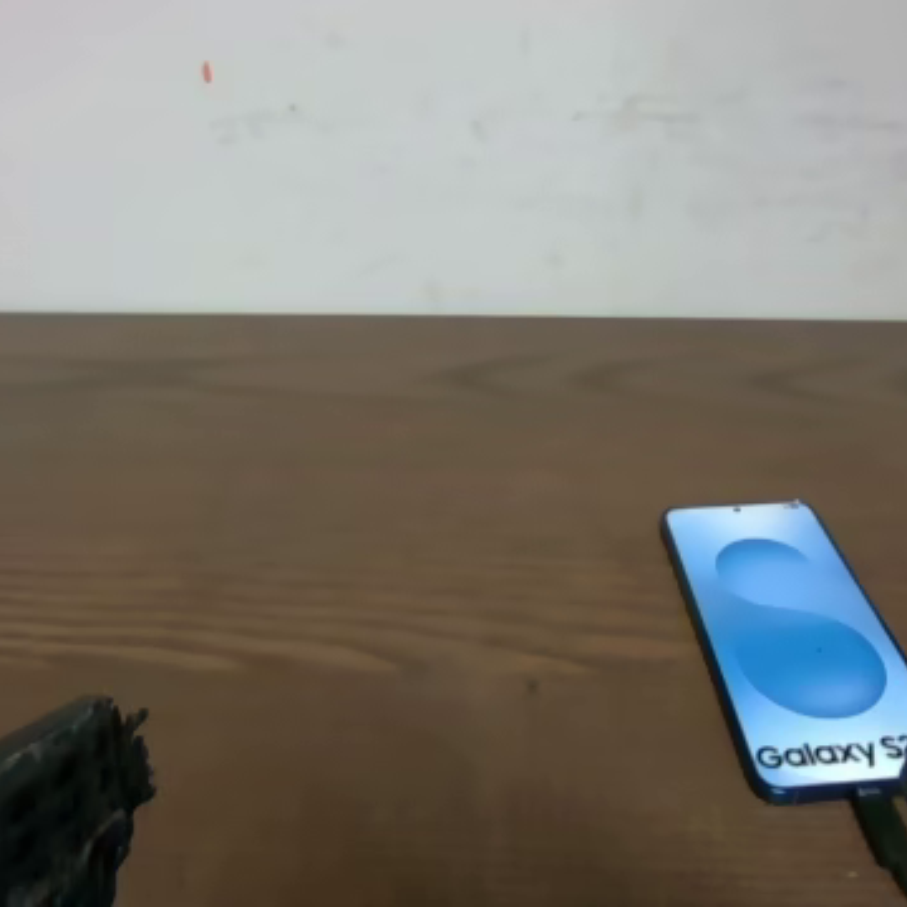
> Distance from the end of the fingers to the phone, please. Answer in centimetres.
24.2 cm
